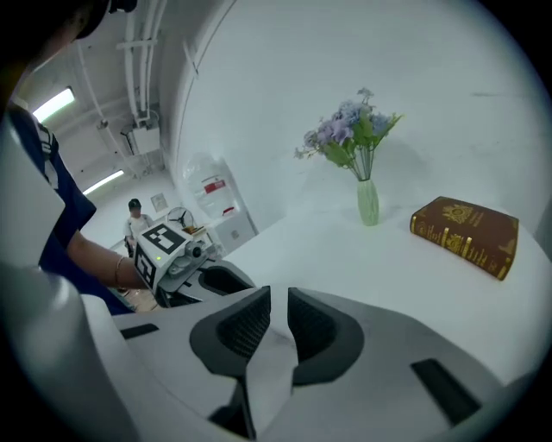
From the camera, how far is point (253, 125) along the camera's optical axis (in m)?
0.594

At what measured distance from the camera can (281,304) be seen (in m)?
0.220

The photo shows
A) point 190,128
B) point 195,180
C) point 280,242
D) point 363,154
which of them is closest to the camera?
point 363,154

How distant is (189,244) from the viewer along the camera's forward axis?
0.186 metres

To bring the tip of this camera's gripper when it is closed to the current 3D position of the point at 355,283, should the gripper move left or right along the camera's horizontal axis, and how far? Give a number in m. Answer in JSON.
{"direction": "right", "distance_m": 0.146}

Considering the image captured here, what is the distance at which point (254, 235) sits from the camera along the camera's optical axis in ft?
3.390

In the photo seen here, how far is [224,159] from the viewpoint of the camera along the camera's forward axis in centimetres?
90.8

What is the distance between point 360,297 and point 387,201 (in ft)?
1.185

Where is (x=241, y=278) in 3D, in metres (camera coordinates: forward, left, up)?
(0.203, 0.061, -0.096)

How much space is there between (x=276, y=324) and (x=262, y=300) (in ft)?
0.475

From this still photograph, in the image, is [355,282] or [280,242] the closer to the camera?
[355,282]

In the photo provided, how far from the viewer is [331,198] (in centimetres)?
51.4

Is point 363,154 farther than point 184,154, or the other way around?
point 184,154

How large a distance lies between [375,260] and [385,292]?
7.9 centimetres

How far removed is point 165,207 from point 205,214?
3125mm

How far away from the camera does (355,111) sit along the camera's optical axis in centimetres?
19.8

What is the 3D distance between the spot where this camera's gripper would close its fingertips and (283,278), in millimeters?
194

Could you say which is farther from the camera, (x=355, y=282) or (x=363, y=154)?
(x=363, y=154)

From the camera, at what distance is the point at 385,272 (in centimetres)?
18.8

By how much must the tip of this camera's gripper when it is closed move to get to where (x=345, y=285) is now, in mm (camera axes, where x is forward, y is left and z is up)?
(101, -128, -64)

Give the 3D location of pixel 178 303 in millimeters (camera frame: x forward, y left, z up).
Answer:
(134, 136, -113)

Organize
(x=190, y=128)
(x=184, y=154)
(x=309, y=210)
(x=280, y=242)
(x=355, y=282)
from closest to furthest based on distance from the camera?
(x=355, y=282) → (x=280, y=242) → (x=309, y=210) → (x=190, y=128) → (x=184, y=154)

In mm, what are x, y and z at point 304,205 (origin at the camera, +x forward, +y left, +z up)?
(621, -127, 77)

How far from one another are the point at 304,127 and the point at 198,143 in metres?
1.215

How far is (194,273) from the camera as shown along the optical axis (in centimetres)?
17.2

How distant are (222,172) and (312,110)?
795mm

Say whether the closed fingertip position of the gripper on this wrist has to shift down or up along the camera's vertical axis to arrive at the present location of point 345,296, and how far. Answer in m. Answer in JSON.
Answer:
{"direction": "down", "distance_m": 0.075}
